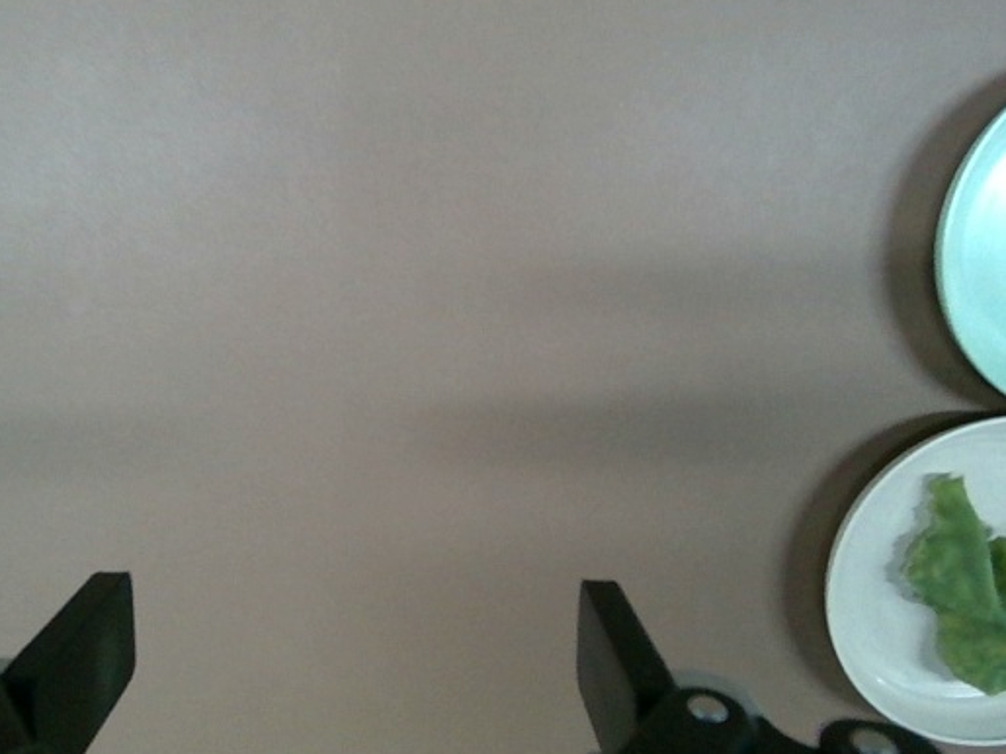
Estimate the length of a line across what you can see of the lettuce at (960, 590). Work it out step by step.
True size: about 11.9 cm
Edge pixels: (960, 477), (960, 678)
Size in pixels = 678 - 477 = 201 px
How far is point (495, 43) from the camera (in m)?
0.391
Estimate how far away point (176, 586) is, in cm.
44.1
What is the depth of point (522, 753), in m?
0.462
